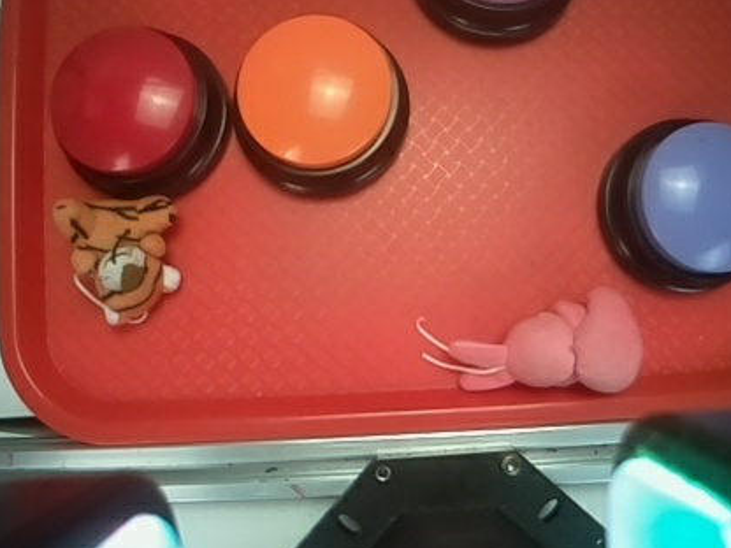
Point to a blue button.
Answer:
[702, 197]

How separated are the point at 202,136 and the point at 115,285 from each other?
0.08 metres

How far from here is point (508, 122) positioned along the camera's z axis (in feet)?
0.96

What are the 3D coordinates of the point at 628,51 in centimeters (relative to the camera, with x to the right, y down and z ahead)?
(13.6, -11.7, 29.4)

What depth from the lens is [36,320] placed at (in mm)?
289

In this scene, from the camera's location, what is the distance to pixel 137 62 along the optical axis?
0.27 m

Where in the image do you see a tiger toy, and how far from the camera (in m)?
(120, 257), 0.269 m

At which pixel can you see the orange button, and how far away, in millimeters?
(318, 100), 265 millimeters

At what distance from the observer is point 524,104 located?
294mm

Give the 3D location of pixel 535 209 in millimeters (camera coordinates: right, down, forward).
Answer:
(85, -33, 288)

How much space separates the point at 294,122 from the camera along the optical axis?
0.27 metres

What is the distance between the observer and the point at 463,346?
0.28m

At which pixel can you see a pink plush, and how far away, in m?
(566, 343), 0.261 m

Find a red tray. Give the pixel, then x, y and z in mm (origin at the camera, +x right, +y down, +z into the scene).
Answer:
(398, 382), at (16, 53, 283)

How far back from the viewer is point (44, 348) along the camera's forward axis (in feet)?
0.95

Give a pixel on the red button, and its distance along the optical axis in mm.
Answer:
(130, 104), 271 mm

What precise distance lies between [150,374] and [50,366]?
5.0 centimetres

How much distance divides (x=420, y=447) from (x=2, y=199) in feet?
0.78

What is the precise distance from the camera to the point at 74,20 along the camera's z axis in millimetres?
310

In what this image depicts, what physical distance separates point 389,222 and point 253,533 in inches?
6.56
